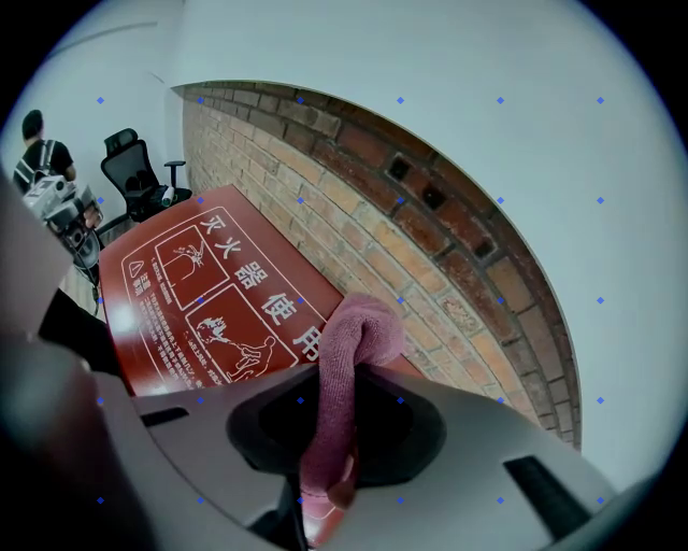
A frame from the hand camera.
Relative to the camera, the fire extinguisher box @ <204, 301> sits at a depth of 105 millimeters.
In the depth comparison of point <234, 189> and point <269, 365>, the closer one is point <269, 365>.
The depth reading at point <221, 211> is 150 millimeters.
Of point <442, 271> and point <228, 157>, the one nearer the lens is point <442, 271>.
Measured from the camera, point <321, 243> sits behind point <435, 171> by 243 millimeters.
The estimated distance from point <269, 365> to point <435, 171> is 325 millimeters.
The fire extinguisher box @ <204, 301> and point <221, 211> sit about 108 millimeters from each other.
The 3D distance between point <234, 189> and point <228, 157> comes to 699 millimeters.
